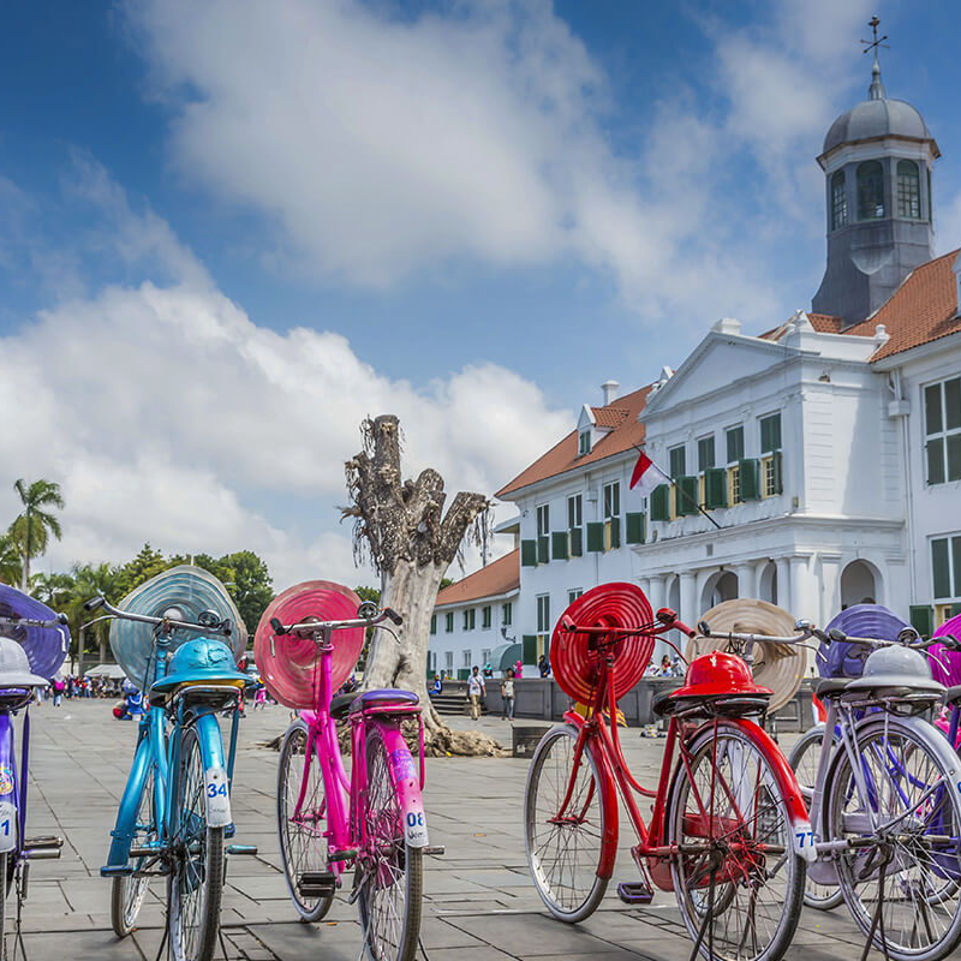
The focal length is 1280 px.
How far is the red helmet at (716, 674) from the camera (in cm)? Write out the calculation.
Edge pixels: (671, 695), (773, 692)
Actual span ≈ 38.6 cm
Span in the image = sqrt((773 - 671)^2 + (695 - 692)^2) = 102 px
Depth = focal length * actual span / span in the image = 1280 * 38.6 / 102 = 484.4 cm
